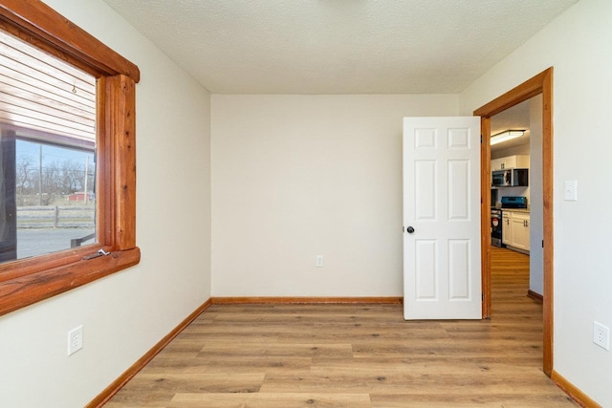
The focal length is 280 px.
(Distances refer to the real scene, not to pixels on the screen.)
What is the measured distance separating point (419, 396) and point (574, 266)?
126 cm

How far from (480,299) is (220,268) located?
9.13 ft

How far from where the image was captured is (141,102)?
80.7 inches

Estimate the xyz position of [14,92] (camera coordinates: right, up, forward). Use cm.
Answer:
(-136, 52, 132)

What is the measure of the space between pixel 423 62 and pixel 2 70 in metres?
2.75

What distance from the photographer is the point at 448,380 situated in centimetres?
187

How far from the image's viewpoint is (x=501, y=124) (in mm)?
4738

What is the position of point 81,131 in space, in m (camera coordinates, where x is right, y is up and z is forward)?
(-1.35, 0.44, 1.70)

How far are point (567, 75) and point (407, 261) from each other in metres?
1.84

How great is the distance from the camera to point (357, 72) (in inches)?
104

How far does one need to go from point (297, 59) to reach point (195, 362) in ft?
8.36

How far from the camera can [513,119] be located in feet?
14.6

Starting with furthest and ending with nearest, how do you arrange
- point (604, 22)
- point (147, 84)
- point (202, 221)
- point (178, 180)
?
point (202, 221), point (178, 180), point (147, 84), point (604, 22)

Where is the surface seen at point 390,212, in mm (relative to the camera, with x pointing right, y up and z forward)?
(975, -99, 3252)

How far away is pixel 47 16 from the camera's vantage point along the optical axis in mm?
1339

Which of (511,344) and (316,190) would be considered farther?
(316,190)

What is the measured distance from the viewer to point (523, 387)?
1.81 meters

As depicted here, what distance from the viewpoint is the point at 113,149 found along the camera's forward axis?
1813 millimetres

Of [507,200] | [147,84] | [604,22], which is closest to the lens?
[604,22]

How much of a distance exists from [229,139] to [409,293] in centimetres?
256

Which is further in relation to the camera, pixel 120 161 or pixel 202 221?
pixel 202 221

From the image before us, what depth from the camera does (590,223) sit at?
166 centimetres
